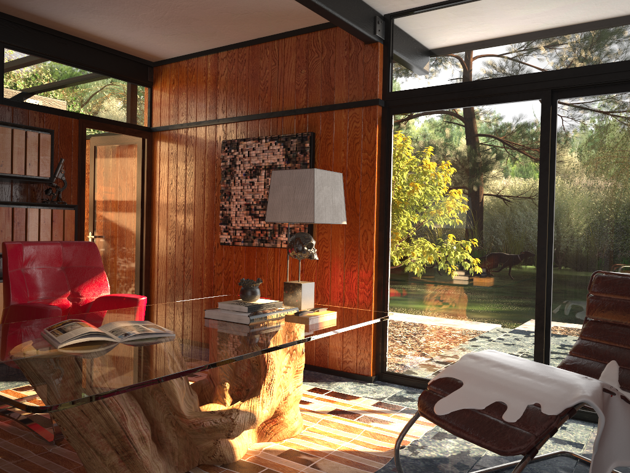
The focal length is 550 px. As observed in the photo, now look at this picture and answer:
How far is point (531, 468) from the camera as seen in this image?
248 cm

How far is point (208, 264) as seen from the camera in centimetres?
471

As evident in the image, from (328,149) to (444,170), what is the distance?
887mm

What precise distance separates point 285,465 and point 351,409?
845 millimetres

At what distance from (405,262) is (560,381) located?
1864mm

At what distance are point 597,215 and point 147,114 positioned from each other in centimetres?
388

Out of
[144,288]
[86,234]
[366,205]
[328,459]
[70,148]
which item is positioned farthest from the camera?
[86,234]

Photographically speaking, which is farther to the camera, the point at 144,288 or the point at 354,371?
the point at 144,288

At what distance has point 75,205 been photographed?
164 inches

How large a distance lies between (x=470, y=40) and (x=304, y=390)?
251cm

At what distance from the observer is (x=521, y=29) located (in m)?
3.33

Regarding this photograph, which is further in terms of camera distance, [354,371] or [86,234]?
[86,234]

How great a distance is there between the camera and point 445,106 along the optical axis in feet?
11.8

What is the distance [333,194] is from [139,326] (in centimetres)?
120

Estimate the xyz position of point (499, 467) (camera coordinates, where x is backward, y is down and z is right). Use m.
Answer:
(-2.44, 1.03, 0.82)

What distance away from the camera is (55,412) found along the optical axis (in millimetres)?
1840

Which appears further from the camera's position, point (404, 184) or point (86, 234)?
point (86, 234)

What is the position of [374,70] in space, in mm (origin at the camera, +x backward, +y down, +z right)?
(-3805, -1156, 414)

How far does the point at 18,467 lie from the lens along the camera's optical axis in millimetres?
2351

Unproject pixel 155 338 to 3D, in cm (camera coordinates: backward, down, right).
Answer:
(-207, 39, -60)

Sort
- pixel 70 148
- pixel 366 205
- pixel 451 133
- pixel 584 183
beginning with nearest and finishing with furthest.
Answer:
pixel 584 183 < pixel 451 133 < pixel 366 205 < pixel 70 148

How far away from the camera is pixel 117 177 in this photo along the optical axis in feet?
17.2

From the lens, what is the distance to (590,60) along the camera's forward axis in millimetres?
3119
